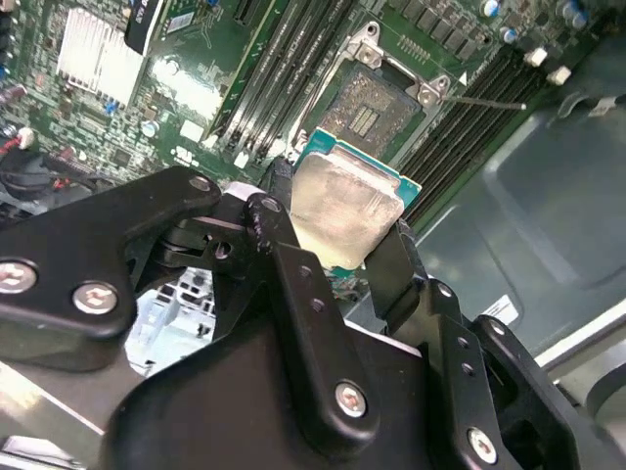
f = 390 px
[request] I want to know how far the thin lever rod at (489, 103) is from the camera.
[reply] 24.8 centimetres.
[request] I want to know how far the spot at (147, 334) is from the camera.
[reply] 29.1 centimetres.
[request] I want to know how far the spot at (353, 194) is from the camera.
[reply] 14.0 centimetres.
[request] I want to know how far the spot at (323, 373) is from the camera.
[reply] 6.3 centimetres.
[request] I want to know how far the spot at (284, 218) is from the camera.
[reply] 10.9 centimetres.
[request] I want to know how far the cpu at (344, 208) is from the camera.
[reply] 14.3 centimetres.
